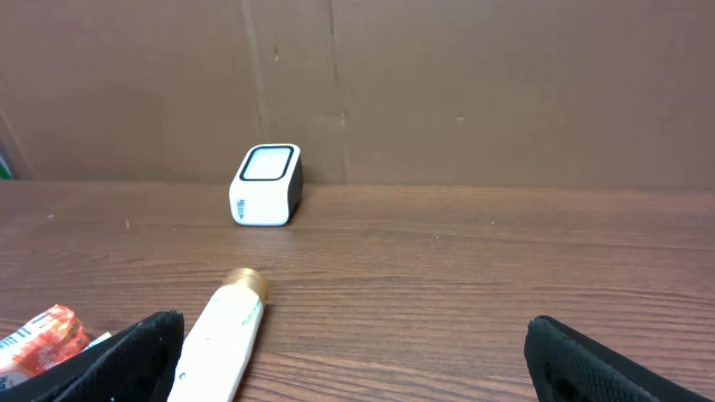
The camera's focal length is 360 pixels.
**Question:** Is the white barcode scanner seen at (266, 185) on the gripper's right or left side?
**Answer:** To grasp the white barcode scanner seen at (266, 185), the jaws have to slide left.

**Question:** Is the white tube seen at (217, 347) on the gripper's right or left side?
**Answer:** To grasp the white tube seen at (217, 347), the jaws have to slide left.

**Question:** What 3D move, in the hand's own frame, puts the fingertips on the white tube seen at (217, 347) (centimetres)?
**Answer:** The hand-frame displacement from the fingertips to the white tube seen at (217, 347) is 11.1 cm left, 15.8 cm down and 14.2 cm forward.

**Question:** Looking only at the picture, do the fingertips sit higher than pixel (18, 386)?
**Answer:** Yes.

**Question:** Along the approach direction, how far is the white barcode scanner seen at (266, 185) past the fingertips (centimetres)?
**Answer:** Depth-wise, along the approach, the white barcode scanner seen at (266, 185) lies in front of the fingers by 41.1 cm.

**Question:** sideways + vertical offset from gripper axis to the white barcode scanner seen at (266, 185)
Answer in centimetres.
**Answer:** In the gripper frame, pointing the fingers straight at the white barcode scanner seen at (266, 185) calls for a shift of 12.9 cm left and 12.8 cm down.

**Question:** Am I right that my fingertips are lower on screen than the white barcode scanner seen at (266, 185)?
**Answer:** Yes.

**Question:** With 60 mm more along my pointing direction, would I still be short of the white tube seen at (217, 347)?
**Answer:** Yes.

